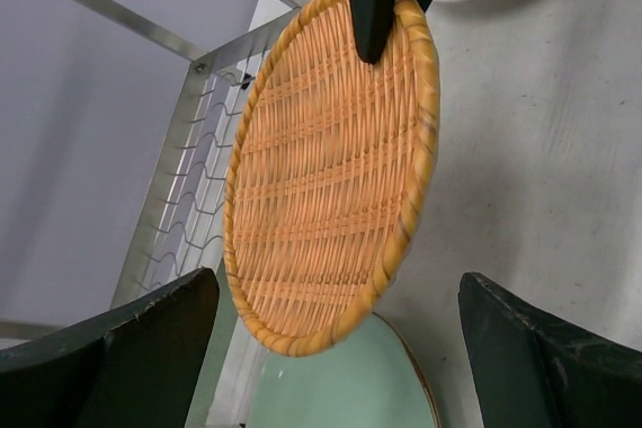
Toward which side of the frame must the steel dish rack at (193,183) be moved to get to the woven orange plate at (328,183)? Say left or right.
Right
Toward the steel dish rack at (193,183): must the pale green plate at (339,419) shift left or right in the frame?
Left
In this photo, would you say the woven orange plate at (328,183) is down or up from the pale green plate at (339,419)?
Up
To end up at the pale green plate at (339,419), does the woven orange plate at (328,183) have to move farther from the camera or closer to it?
Farther
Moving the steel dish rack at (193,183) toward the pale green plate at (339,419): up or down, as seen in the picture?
Down
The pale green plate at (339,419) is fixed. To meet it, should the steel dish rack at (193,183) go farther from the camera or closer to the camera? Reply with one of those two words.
Closer
